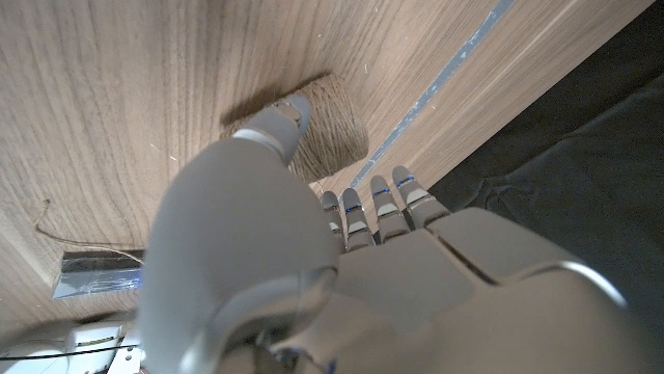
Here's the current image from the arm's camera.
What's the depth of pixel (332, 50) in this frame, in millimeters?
The camera is 181 mm from pixel (332, 50).

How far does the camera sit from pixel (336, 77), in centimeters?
That's 18.0 cm.

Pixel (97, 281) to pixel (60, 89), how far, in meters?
That's roughly 0.227 m.

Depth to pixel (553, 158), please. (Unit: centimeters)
37.4 cm or so.

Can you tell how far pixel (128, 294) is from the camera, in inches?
Its depth is about 14.7 in.

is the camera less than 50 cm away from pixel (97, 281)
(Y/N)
Y.

